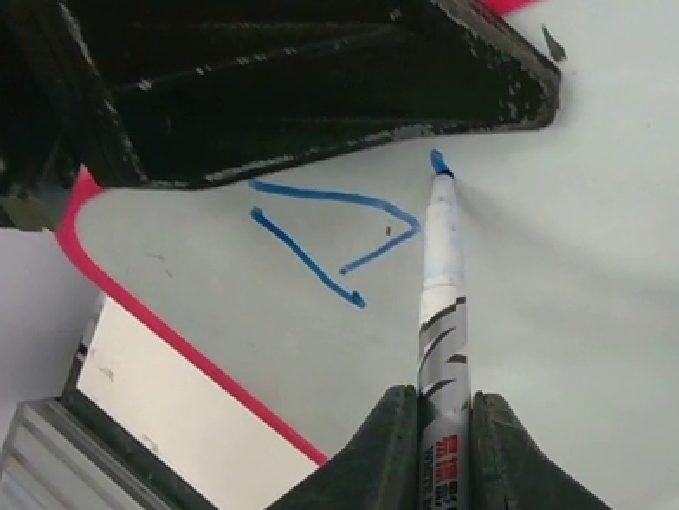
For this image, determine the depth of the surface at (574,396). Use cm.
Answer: Roughly 22.3cm from the viewpoint.
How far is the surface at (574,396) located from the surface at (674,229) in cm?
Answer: The distance is about 7.5cm.
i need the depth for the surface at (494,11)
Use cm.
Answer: That's 13.6cm.
